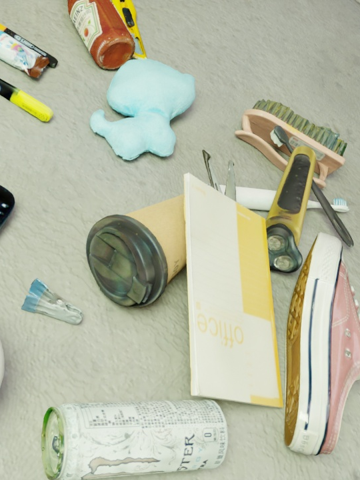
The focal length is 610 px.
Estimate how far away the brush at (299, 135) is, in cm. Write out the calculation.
Edges: (242, 114), (340, 167)
Physical size parallel to the image plane ≈ 14.9 cm
Size in pixels = √((340 − 242)² + (167 − 114)²) = 111 px
Distance = focal length × physical size / size in pixels = 610 × 14.9 / 111 = 81.9 cm
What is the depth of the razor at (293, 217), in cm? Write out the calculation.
Edges: (299, 146), (282, 272)
Physical size parallel to the image plane ≈ 15.0 cm
Size in pixels = √((299 − 282)² + (272 − 146)²) = 127 px
Distance = focal length × physical size / size in pixels = 610 × 15.0 / 127 = 72.0 cm
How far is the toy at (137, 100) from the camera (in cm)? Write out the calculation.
Edges: (163, 63), (122, 159)
Physical size parallel to the image plane ≈ 12.9 cm
Size in pixels = √((163 − 122)² + (159 − 63)²) = 104 px
Distance = focal length × physical size / size in pixels = 610 × 12.9 / 104 = 75.7 cm
